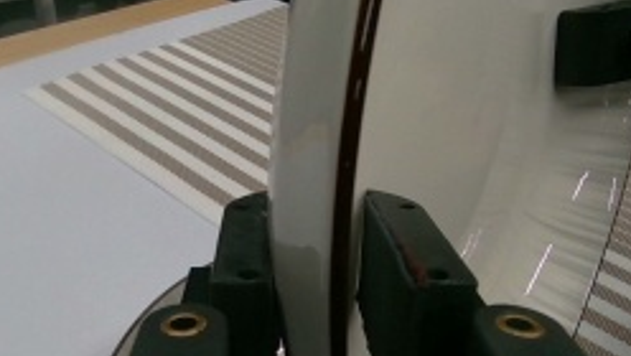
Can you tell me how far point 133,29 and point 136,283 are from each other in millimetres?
309

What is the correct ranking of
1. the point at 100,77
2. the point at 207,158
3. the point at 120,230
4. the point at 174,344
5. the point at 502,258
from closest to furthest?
the point at 174,344
the point at 502,258
the point at 120,230
the point at 207,158
the point at 100,77

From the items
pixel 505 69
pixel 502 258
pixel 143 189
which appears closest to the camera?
pixel 505 69

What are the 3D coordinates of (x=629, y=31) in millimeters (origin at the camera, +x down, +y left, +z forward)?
(-44, -95, 179)

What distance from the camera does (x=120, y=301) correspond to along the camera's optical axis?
0.25m

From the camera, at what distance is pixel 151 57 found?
459 mm

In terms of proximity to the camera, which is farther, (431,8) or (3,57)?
(3,57)

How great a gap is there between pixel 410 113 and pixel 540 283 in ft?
0.36

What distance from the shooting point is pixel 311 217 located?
0.08 meters

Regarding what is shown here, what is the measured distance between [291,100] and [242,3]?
0.54m

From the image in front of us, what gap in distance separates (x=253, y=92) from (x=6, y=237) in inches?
8.56

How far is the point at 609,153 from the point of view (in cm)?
21.9

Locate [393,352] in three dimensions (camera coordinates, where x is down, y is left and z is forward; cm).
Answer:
(2.6, -1.1, 8.1)

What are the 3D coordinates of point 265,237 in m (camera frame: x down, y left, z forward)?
(0.010, 0.008, 0.093)

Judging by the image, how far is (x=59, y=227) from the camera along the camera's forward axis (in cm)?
28.6

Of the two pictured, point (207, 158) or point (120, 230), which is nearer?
point (120, 230)

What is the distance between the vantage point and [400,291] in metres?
0.08

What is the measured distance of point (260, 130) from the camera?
0.39 meters

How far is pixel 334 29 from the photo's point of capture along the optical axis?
0.244 ft

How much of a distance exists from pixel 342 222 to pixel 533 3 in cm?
13.4

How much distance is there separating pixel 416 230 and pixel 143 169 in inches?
10.85

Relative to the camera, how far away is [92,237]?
28.3cm

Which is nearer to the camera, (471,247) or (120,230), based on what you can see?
(471,247)
